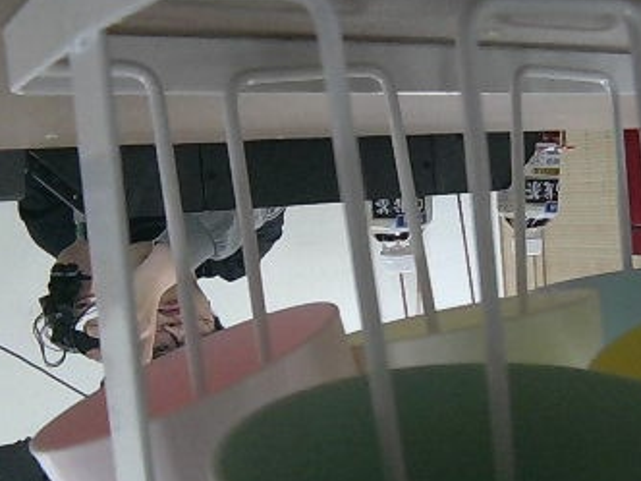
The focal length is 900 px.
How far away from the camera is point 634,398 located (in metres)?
0.147

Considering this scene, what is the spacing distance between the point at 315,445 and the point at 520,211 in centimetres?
14.6

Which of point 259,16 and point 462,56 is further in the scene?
point 259,16

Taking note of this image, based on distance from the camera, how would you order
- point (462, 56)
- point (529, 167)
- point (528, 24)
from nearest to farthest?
1. point (462, 56)
2. point (528, 24)
3. point (529, 167)

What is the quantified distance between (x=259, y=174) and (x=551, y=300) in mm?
419

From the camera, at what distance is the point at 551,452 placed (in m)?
0.157

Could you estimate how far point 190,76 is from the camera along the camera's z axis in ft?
0.766

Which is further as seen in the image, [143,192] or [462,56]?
[143,192]

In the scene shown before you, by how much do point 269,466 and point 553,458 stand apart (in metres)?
0.052

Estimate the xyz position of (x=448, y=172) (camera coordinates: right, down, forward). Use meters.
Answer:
(0.100, -0.053, 0.698)

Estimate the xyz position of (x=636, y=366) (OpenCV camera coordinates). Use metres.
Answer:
(0.068, 0.027, 0.188)

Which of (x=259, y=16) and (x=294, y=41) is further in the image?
(x=294, y=41)

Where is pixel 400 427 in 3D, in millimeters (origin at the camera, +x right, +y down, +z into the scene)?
(14, 34, 160)

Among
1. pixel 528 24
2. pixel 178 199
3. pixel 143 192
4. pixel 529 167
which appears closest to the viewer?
pixel 178 199

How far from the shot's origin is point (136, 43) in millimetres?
227

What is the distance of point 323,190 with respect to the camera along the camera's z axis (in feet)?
2.143

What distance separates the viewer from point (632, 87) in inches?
12.27

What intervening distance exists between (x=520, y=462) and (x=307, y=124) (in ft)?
1.253

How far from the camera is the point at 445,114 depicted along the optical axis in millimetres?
520

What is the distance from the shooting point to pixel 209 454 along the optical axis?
18.1 cm

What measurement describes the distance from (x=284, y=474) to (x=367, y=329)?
0.094ft

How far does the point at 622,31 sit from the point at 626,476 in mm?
157

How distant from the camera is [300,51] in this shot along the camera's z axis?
0.246 metres
